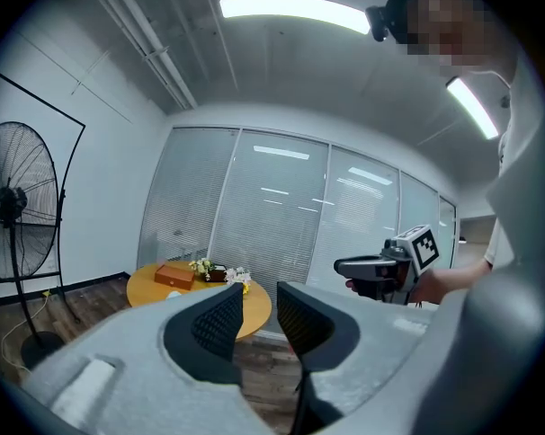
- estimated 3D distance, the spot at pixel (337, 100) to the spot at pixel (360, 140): 79 cm
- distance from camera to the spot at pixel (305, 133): 155 cm
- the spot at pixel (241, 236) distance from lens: 145 cm
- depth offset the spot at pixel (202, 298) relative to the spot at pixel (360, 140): -149 cm
